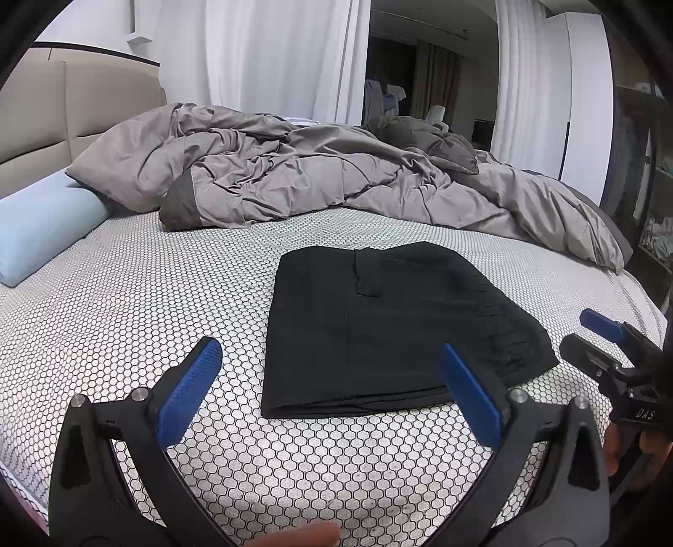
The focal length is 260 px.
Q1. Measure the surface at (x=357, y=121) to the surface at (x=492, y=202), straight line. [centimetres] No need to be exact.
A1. 125 cm

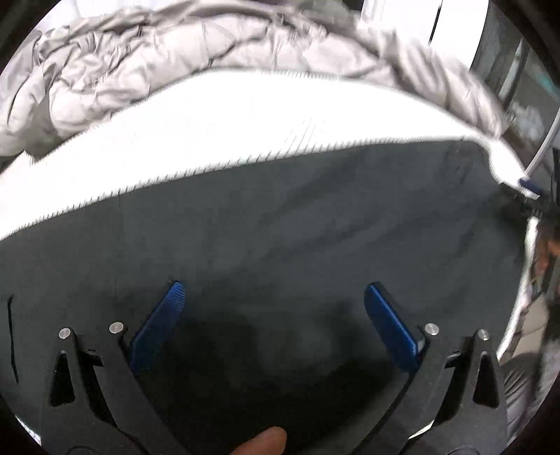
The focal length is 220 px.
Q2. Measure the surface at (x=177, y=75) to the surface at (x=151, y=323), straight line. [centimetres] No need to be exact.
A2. 48 cm

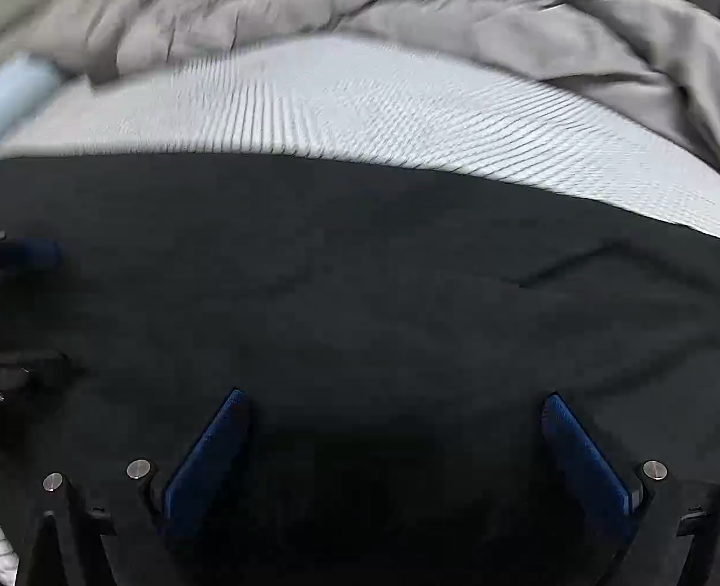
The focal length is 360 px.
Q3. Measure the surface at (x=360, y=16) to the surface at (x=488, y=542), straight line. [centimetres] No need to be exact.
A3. 58 cm

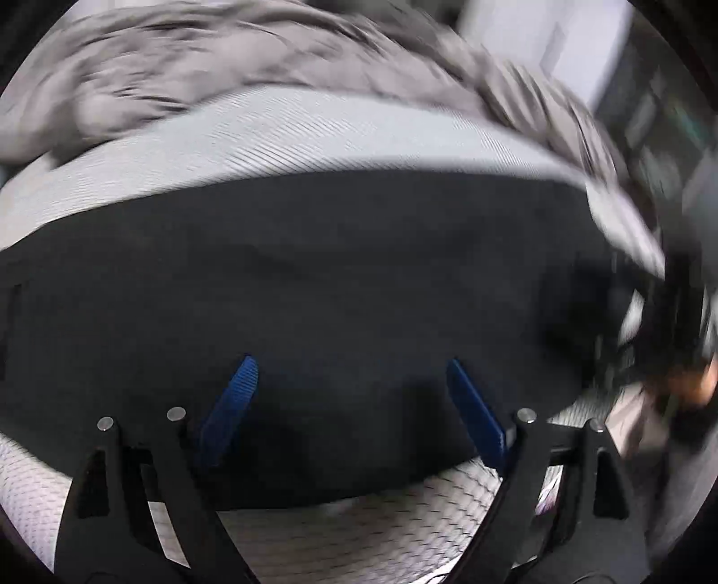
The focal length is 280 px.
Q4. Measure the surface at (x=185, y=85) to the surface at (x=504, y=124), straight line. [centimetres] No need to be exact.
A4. 67 cm

